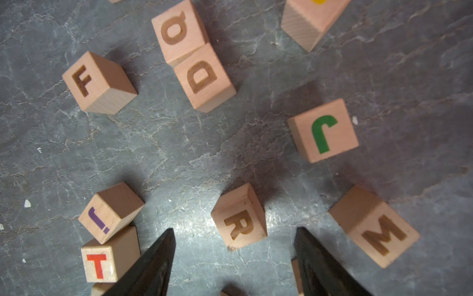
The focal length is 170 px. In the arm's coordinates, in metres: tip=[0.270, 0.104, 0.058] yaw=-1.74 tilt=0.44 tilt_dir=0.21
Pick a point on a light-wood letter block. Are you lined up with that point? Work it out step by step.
Light-wood letter block: pixel (377, 228)
Going straight down, the gripper lands at: (239, 221)
Error right in the picture ≈ 0.085 m
Error up in the picture ≈ 0.003 m
Picture right, in the arm's axes = (cos(yaw), sin(yaw)) = (cos(-1.74), sin(-1.74)) = (-0.168, -0.986)
Picture up, in the arm's axes = (-sin(yaw), cos(yaw)) = (0.986, -0.168)
Move = error right · picture right + error up · picture up = 0.085 · (-0.168, -0.986) + 0.003 · (0.986, -0.168) = (-0.011, -0.084) m
Goal = tip + move = (0.270, 0.104) + (-0.011, -0.084) = (0.259, 0.020) m
Distance to move = √((-0.011)² + (-0.084)²) = 0.085 m
Lined up (within 0.02 m)? 0.085 ≥ 0.02, so no
